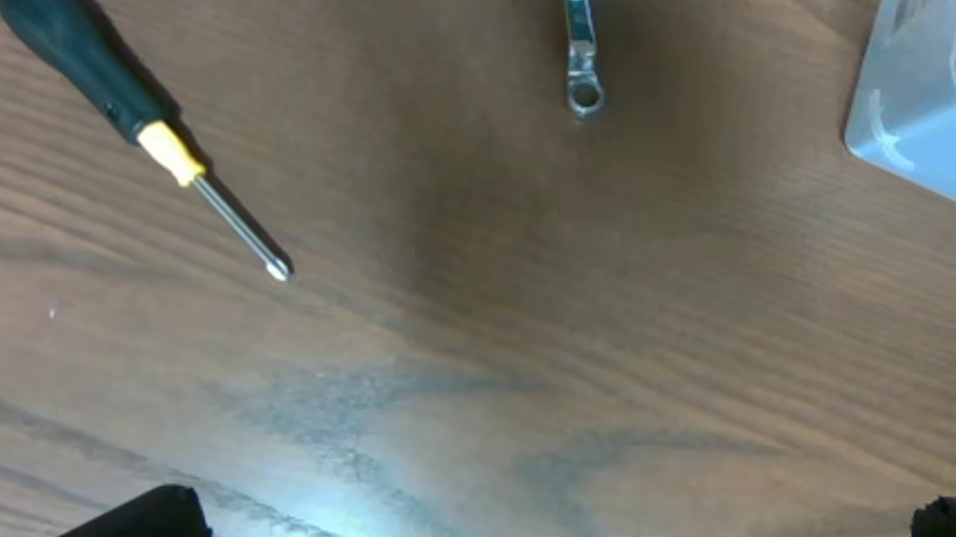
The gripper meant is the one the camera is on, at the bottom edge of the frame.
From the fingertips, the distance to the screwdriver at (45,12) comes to 10.9 inches.
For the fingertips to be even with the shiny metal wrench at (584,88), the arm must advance 9.2 inches.
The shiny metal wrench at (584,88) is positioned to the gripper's right.
